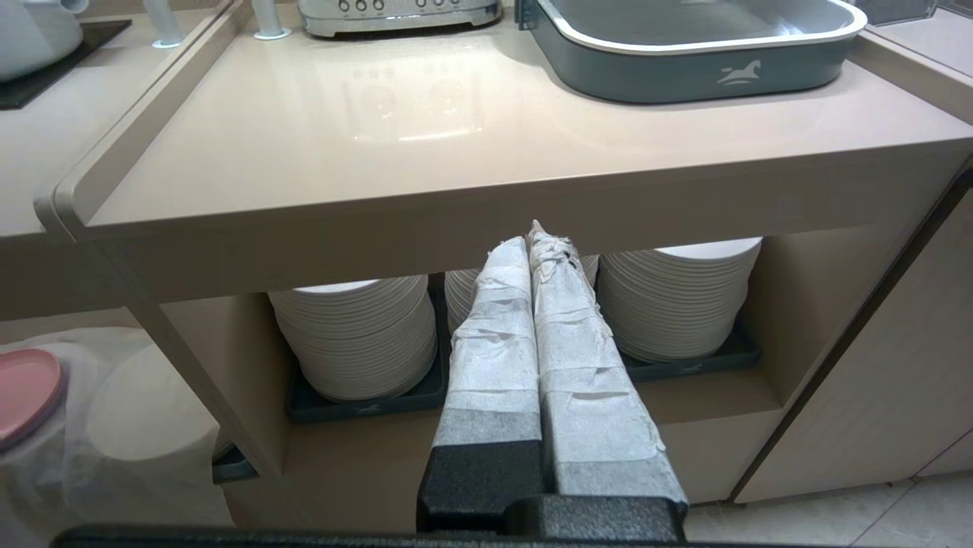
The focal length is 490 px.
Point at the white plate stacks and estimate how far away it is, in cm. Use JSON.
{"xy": [358, 334], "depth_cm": 67.9}
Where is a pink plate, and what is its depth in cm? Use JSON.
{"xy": [26, 388], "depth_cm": 73.6}
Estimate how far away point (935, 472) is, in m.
1.075
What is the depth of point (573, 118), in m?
0.496
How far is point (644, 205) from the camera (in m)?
0.440
